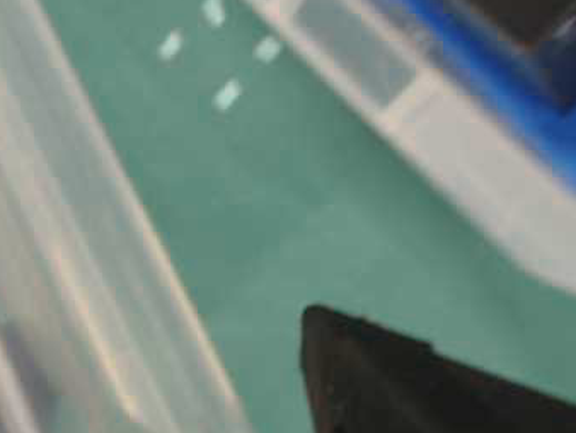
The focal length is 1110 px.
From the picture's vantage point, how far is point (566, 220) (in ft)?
0.557

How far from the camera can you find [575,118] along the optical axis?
0.242 metres

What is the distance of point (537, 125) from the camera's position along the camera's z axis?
0.799 feet

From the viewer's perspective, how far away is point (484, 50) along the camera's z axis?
0.232 meters
